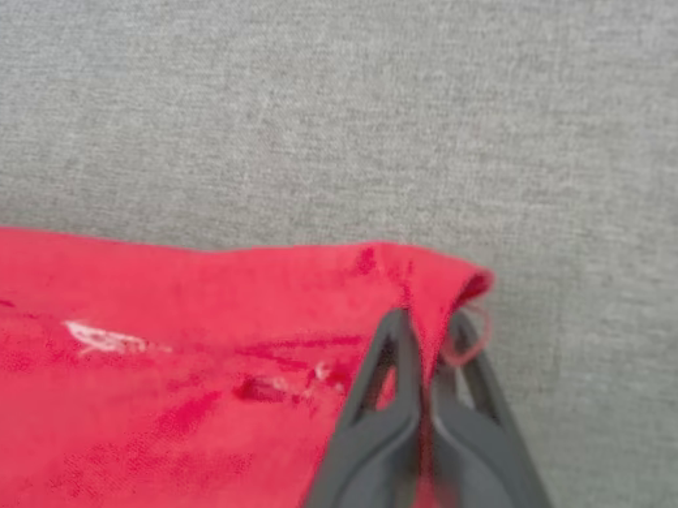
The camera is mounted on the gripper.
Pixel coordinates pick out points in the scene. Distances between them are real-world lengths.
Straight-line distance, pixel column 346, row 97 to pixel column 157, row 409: 97 mm.
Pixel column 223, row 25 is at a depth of 206 mm.
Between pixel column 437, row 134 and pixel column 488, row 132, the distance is 13 mm.
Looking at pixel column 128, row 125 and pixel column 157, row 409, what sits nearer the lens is pixel column 157, row 409.
